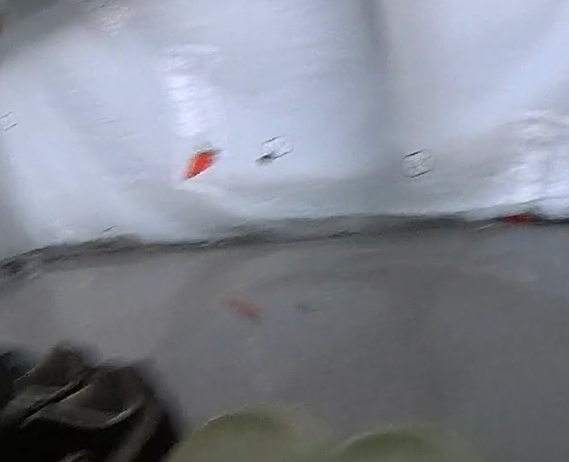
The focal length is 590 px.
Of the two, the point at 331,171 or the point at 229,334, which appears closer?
the point at 229,334

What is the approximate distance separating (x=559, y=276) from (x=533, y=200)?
0.648 feet

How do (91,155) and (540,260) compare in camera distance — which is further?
(91,155)

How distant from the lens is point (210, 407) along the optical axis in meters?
0.374

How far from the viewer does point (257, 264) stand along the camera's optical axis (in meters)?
0.606

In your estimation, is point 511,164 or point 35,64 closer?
point 511,164

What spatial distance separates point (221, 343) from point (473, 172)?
412 mm

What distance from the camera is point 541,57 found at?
0.621 meters

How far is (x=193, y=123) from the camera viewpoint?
890 millimetres

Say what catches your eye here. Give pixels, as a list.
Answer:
- black sneakers [79, 403]

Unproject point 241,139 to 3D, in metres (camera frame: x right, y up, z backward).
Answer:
(-0.064, 0.133, -0.865)

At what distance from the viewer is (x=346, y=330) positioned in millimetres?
425

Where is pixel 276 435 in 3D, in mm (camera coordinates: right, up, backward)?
(-6, -109, -309)

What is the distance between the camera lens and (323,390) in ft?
1.173

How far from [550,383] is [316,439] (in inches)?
5.28

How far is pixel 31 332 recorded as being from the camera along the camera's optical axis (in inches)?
24.49

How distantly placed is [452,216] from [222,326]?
271 mm

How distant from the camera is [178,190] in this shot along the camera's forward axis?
0.955 meters
